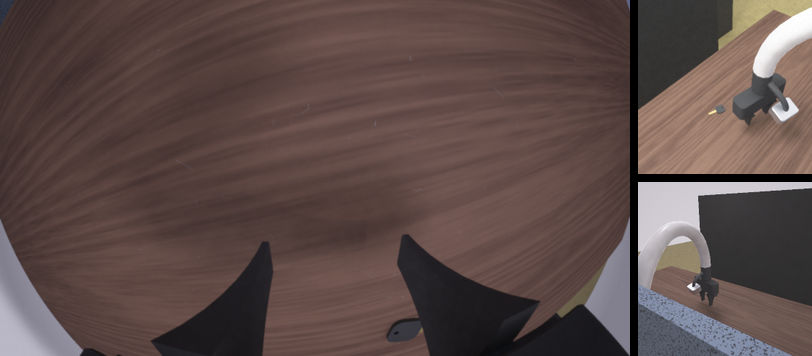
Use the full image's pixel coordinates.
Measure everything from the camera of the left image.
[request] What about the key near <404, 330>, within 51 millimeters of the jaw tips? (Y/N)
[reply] N
